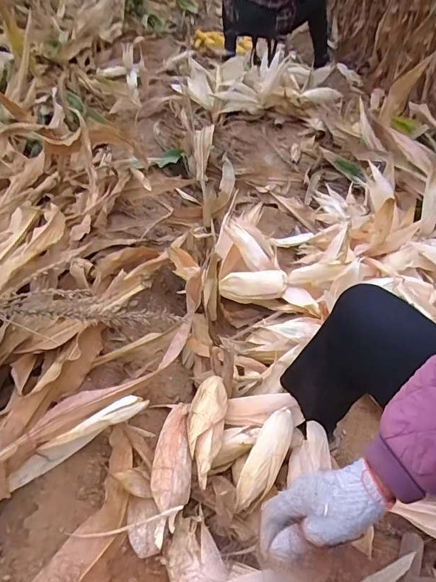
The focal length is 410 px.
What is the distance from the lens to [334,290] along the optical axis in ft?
3.134

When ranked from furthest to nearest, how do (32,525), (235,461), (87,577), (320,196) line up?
(320,196) → (235,461) → (32,525) → (87,577)

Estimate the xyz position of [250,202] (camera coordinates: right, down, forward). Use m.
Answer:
(0.130, -0.342, 1.634)

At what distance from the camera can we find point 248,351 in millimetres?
1055

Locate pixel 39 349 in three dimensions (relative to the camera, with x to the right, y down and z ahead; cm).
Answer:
(-37.1, 12.5, 88.9)

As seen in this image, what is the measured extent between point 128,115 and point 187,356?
5.235 feet

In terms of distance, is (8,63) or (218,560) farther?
(8,63)

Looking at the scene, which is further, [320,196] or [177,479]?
[320,196]

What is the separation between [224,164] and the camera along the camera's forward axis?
63.59 inches

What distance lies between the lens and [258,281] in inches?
42.74

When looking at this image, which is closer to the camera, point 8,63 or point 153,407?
point 153,407

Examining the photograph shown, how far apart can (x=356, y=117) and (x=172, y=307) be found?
1385 millimetres

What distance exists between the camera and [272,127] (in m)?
2.296

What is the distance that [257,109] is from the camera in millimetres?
2271

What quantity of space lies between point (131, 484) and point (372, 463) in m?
0.465

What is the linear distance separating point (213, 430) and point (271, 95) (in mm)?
2041

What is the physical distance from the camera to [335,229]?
1223 mm

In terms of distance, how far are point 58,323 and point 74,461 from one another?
0.939ft

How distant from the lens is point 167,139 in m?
1.946

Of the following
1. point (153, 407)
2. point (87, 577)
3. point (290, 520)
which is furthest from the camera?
point (153, 407)

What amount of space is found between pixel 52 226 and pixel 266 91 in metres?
1.710

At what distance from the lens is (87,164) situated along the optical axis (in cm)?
133.0

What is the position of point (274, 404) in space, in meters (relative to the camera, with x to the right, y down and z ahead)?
(0.120, 0.240, 0.846)
